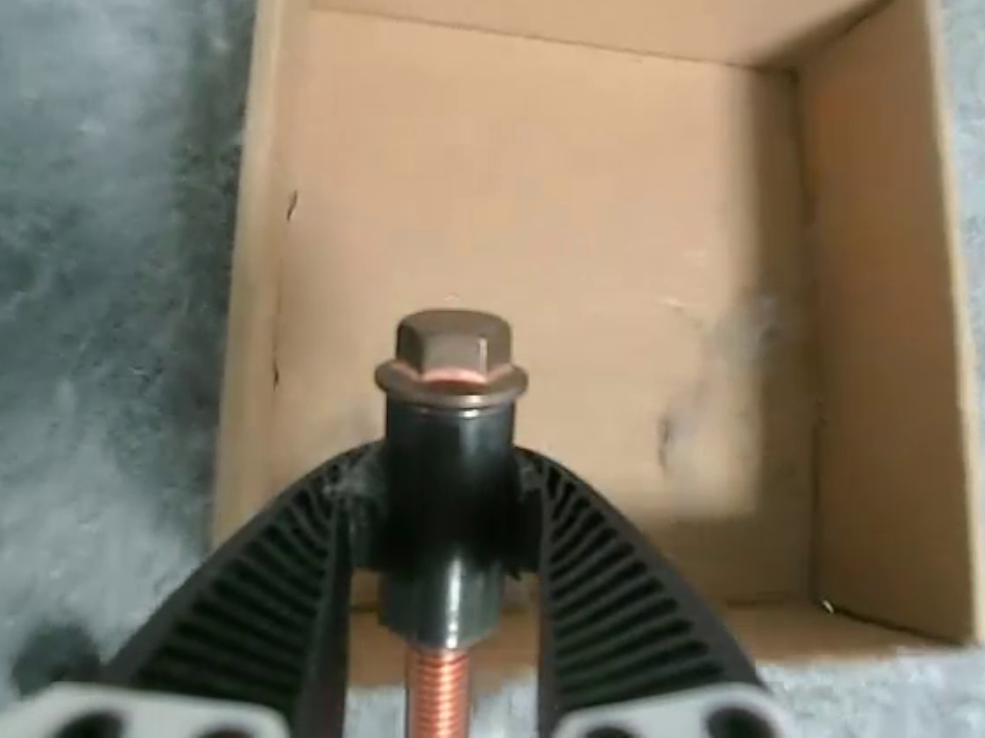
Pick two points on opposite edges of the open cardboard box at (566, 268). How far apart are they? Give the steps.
Physical span ≈ 15.3 cm
Edges: (235, 239), (963, 304)
Span in pixels = √((963 − 235)² + (304 − 239)²) = 731 px
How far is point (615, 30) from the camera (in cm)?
22.0
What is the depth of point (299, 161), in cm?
20.0
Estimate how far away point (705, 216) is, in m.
0.223
